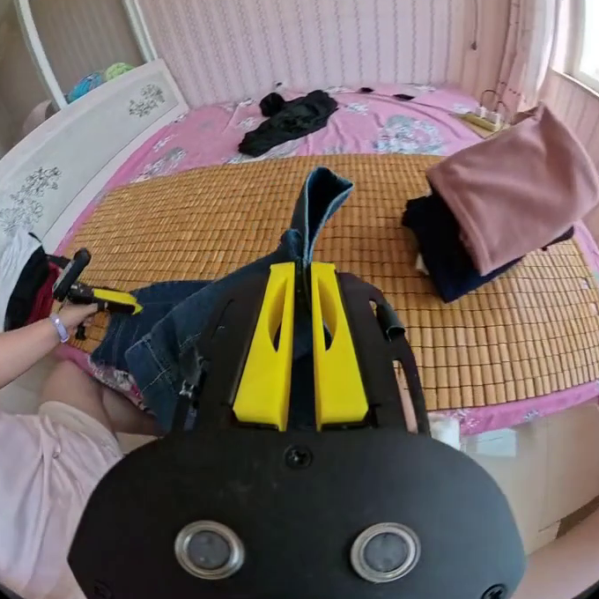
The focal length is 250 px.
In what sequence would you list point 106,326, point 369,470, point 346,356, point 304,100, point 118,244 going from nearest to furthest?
point 369,470 → point 346,356 → point 106,326 → point 118,244 → point 304,100

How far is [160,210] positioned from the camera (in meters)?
0.85

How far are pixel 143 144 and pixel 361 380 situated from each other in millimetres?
1916

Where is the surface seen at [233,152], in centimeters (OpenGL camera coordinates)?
(-30.9, 66.6, -98.3)

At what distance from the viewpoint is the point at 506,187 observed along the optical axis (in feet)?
1.03

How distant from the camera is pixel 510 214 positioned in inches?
12.68

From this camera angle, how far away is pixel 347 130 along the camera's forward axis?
36.46 inches

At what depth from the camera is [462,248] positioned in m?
0.42

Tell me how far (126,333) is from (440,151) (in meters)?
1.23

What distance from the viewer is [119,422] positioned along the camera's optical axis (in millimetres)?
685

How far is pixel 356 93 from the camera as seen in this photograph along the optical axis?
1.17 metres

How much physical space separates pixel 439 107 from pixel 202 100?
1783 mm

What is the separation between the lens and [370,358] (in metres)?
0.07

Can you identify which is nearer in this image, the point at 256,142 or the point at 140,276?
the point at 140,276

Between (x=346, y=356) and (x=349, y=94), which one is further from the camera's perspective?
(x=349, y=94)

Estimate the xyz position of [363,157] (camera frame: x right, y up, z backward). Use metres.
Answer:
(0.241, 0.523, -0.800)

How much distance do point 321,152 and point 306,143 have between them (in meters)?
0.12

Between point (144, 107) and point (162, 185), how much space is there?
3.058 ft

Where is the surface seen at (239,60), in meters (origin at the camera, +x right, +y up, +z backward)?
(-0.450, 1.690, -1.204)

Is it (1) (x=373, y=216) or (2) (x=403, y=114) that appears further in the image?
(2) (x=403, y=114)

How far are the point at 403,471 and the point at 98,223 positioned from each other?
1.39 m

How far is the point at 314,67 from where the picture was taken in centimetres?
123.5

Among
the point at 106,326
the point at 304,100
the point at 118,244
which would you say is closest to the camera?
the point at 106,326
